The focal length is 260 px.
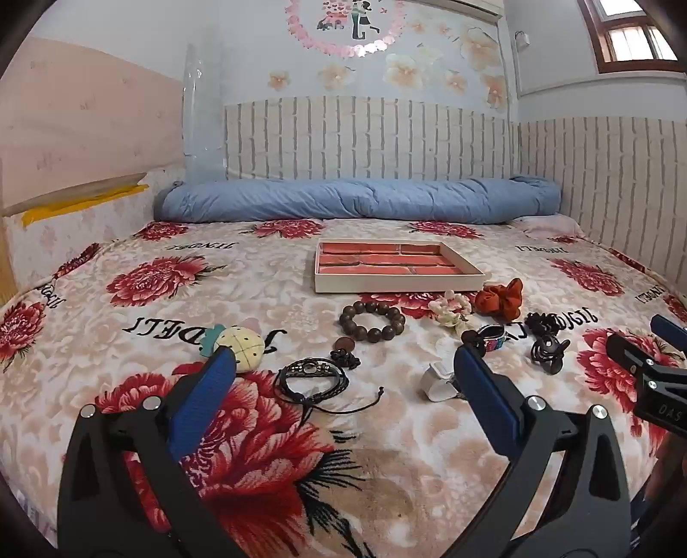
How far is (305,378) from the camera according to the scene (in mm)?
273

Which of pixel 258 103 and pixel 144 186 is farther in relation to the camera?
pixel 258 103

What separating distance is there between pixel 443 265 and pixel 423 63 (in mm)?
1344

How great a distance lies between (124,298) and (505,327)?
713mm

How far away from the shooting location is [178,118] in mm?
1073

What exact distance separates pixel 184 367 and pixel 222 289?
0.717 ft

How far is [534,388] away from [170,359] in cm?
44.1

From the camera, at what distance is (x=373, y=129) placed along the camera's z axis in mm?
1311

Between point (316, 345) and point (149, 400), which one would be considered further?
point (316, 345)

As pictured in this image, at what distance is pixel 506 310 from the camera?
1.178 feet

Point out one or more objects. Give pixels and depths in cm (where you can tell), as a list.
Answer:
- bed blanket (386, 450): 18.1 cm
- black cord bracelet (306, 374)
- cream scrunchie (449, 309)
- jewellery tray (396, 284): 46.2 cm
- wooden bead bracelet (372, 320)
- rust scrunchie (502, 298): 38.8 cm

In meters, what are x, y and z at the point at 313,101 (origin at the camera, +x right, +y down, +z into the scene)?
(-0.165, -0.947, 1.233)

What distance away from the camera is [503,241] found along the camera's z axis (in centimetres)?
83.9

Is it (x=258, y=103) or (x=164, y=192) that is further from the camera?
(x=258, y=103)

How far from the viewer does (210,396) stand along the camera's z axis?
0.082 metres

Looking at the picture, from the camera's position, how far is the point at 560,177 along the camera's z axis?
1003mm

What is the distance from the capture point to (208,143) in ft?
4.154

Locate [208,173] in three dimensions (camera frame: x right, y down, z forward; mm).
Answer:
(-788, -586, 1332)
